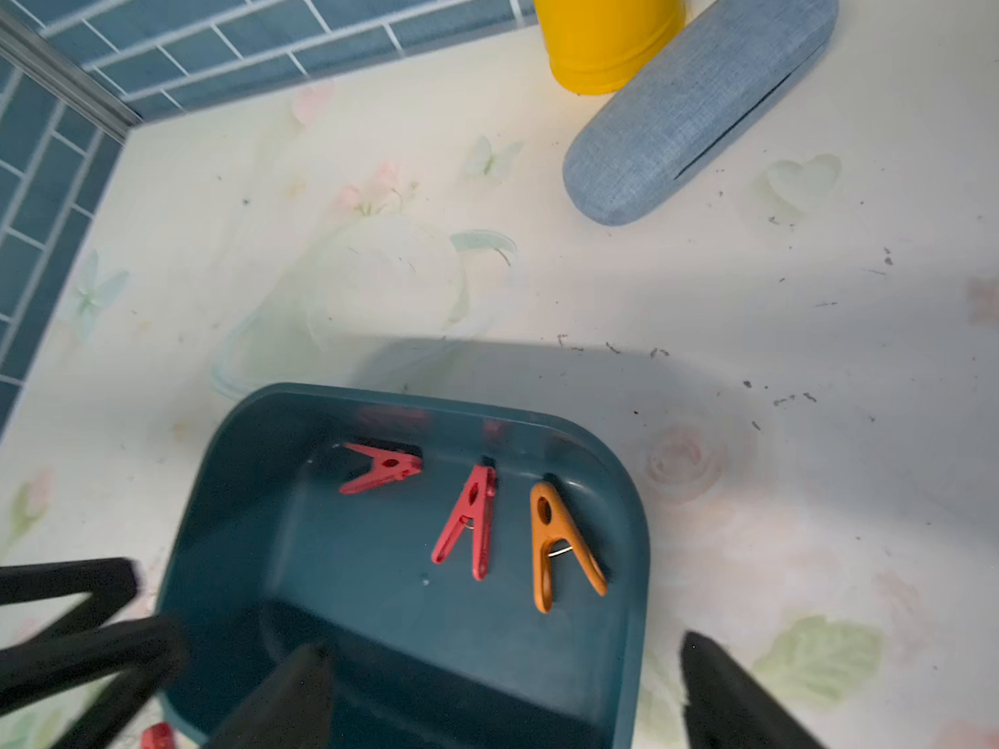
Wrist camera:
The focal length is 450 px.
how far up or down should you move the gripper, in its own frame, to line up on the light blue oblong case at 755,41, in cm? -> For the arm to point straight at the light blue oblong case at 755,41, its up/down shift in the gripper's frame is 14.2 centimeters up.
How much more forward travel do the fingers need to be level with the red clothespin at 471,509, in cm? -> For the fingertips to be even with the red clothespin at 471,509, the arm must advance 13.5 centimeters.
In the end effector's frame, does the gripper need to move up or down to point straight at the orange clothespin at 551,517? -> In gripper coordinates, the vertical direction toward the orange clothespin at 551,517 is down.
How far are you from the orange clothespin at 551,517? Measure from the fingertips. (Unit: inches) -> Measured from the fingertips, the orange clothespin at 551,517 is 5.7 inches away.
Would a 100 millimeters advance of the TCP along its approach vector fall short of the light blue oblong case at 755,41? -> yes
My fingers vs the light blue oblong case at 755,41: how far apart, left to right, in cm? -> The horizontal offset in the image from the tool tip to the light blue oblong case at 755,41 is 13.6 centimeters right.
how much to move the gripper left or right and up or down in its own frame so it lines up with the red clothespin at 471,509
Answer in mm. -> Aligning the claw with the red clothespin at 471,509 in the gripper's frame takes 13 millimeters left and 72 millimeters down.
